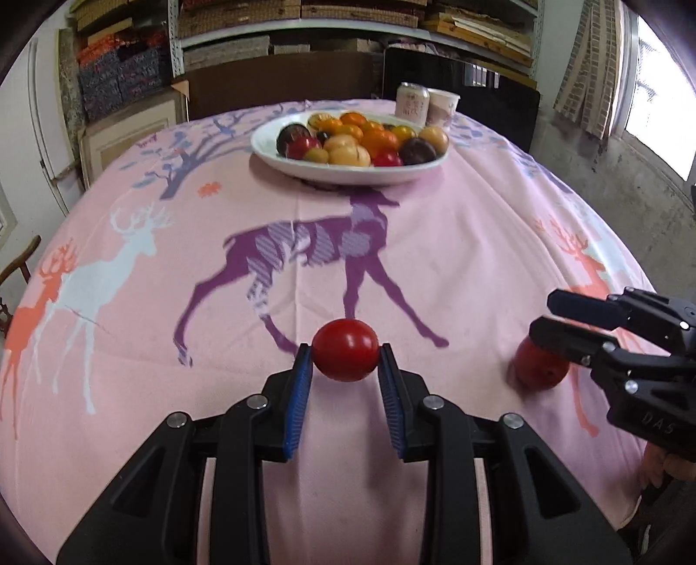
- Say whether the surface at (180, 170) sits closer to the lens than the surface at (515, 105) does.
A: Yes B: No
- A: Yes
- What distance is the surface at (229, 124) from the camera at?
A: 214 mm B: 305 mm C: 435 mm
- C: 435 mm
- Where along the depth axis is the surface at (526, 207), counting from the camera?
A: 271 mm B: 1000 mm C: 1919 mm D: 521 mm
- A: 271 mm
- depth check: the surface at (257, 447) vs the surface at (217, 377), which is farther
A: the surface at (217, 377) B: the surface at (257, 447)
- A: the surface at (217, 377)
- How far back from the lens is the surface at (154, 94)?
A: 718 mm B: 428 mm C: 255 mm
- A: 718 mm
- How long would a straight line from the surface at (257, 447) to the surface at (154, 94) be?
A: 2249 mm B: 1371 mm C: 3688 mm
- B: 1371 mm
